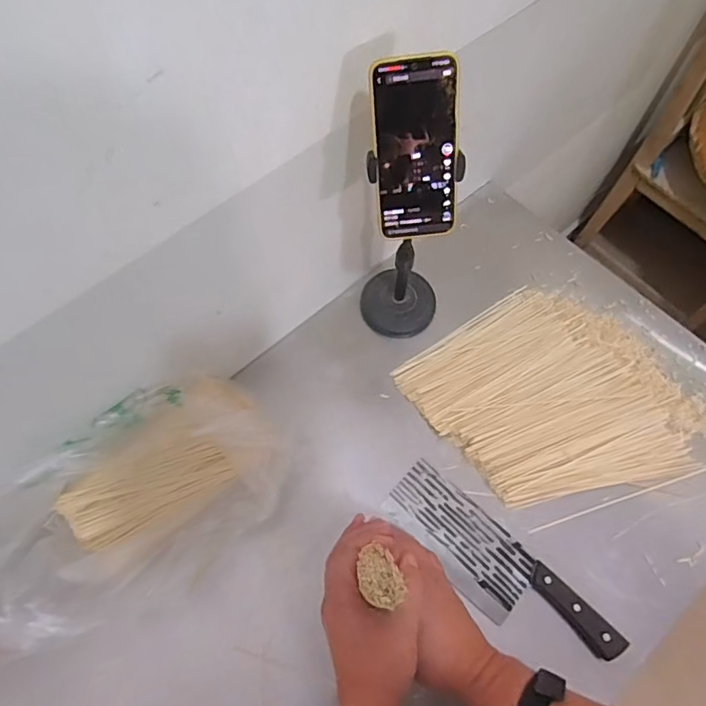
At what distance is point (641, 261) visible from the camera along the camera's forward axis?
179.7cm

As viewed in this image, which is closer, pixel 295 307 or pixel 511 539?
pixel 511 539

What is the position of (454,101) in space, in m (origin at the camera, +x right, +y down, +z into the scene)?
(0.089, -0.222, 0.464)

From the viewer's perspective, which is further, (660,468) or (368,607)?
(660,468)

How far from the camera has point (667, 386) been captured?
0.756 meters

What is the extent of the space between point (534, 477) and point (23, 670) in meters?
0.649

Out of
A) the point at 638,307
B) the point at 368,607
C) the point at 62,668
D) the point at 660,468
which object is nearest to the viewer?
the point at 368,607

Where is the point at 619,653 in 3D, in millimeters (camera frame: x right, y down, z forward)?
(299, 338, 605)

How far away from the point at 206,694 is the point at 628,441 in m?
0.601

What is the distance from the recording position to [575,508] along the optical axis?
68.0cm

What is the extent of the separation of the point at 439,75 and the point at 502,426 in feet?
1.462

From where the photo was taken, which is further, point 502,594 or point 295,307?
point 295,307

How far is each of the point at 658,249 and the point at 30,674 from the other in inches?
75.59

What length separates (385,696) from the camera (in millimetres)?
414

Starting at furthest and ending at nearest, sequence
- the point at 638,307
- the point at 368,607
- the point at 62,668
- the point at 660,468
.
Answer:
the point at 638,307 > the point at 660,468 > the point at 62,668 > the point at 368,607

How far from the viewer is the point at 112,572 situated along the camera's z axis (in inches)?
21.25

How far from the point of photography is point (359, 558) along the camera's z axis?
436mm

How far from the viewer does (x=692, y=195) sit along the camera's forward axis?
1.306 m

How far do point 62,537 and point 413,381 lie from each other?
488 mm

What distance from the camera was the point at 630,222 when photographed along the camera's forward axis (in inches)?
69.62

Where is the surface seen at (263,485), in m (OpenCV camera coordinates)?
(-0.105, 0.155, 0.620)

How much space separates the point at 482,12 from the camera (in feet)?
1.856

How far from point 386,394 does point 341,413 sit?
70 millimetres
